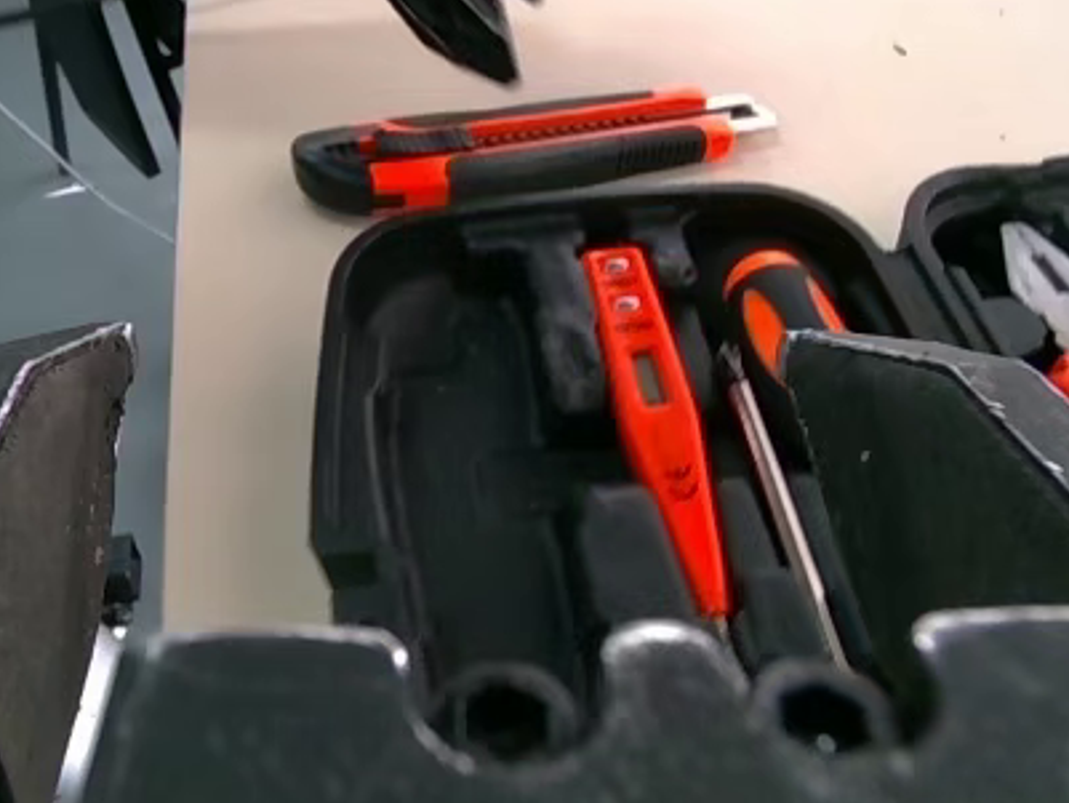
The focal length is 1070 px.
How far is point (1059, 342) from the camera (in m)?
0.252
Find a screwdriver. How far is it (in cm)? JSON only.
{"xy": [654, 406], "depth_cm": 24.4}
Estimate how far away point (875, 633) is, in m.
0.088
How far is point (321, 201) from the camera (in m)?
0.329
